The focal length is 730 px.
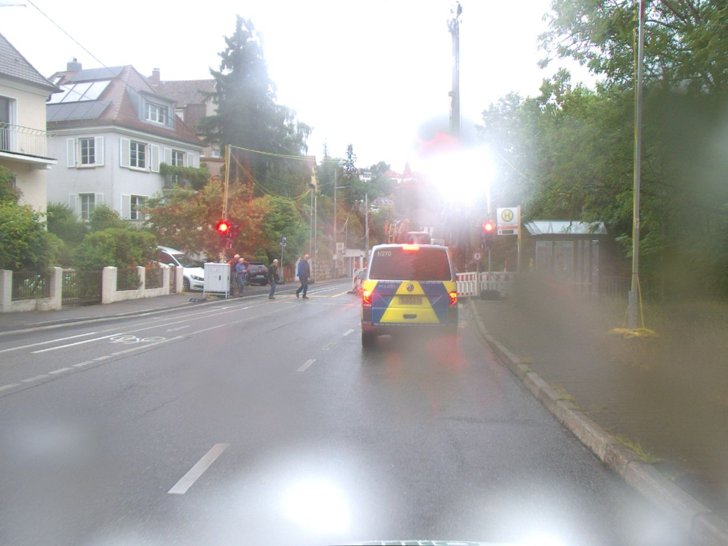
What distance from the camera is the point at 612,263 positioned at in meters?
28.7

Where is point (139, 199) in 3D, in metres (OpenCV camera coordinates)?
(-13.26, -4.10, 43.74)

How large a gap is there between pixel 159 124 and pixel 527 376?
130 feet

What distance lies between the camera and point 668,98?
1864cm

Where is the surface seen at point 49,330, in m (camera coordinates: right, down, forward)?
(-6.43, 1.12, 15.24)

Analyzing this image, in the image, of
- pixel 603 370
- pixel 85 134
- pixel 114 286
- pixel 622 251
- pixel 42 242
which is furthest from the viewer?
pixel 85 134

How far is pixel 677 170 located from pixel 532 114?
68.4 feet

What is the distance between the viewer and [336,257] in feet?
232

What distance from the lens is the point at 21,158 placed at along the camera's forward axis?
30074mm

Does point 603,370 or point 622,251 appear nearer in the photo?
point 603,370

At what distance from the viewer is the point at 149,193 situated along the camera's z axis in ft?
145

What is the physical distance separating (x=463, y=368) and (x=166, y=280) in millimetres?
20266

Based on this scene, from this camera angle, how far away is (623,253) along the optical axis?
1141 inches

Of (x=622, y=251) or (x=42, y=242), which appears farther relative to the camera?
(x=622, y=251)

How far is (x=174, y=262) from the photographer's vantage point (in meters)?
34.1

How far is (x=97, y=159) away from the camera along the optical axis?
41.7m

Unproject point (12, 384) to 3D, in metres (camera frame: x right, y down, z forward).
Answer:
(-4.16, 1.25, 8.81)

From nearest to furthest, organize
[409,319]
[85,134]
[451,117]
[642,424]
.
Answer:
[642,424]
[409,319]
[85,134]
[451,117]

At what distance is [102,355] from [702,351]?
8511mm

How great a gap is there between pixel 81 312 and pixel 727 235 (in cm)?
1867

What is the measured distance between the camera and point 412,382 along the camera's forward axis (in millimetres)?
9582

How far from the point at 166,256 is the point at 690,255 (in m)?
19.3

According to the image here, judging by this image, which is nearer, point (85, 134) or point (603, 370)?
point (603, 370)
